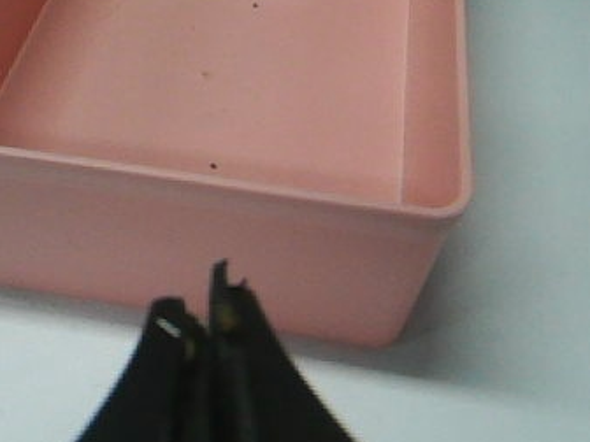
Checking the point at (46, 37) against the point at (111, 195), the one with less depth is the point at (111, 195).
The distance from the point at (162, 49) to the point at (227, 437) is 42 cm.
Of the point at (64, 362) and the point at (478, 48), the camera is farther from the point at (478, 48).
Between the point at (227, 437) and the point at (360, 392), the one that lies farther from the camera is the point at (360, 392).
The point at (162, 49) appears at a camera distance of 49 cm.
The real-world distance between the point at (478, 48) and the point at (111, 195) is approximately 28 cm.
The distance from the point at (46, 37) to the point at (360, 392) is 27 cm.
